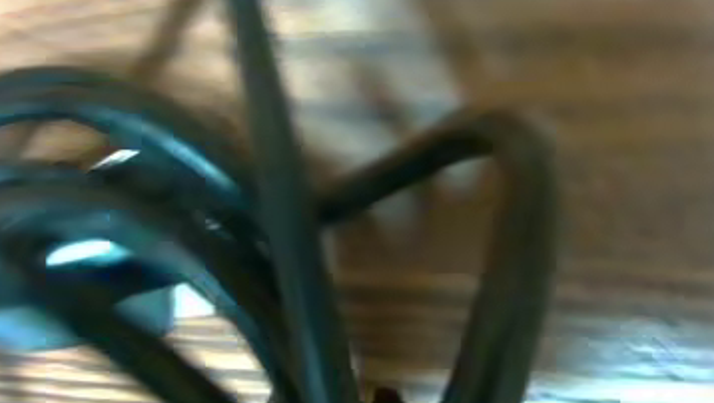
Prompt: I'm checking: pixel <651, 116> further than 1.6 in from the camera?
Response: Yes.

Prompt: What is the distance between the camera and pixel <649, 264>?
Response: The depth is 3.5 in.

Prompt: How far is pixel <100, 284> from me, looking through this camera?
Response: 4.0 in, roughly.

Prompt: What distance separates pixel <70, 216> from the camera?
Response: It's roughly 3.9 in from the lens.

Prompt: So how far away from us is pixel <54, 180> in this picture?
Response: About 4.0 in.

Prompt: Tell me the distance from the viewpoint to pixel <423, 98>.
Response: I'd say 3.6 in.

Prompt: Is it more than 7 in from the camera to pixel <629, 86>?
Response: No.

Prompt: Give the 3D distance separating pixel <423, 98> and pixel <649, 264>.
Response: Approximately 1.5 in.

